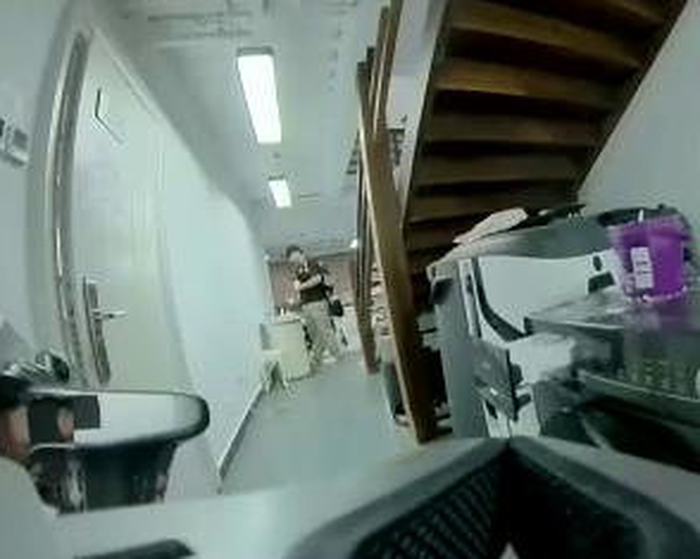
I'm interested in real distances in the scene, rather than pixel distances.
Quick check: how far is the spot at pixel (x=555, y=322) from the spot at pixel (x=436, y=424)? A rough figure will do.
5 feet.
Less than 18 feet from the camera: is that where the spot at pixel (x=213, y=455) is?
Yep.
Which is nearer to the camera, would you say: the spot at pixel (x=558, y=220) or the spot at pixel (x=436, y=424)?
The spot at pixel (x=558, y=220).
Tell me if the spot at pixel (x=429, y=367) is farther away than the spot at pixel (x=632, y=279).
Yep.
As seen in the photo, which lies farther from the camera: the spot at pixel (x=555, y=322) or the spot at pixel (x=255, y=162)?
The spot at pixel (x=255, y=162).
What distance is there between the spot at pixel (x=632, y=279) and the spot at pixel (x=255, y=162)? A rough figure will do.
13 feet.
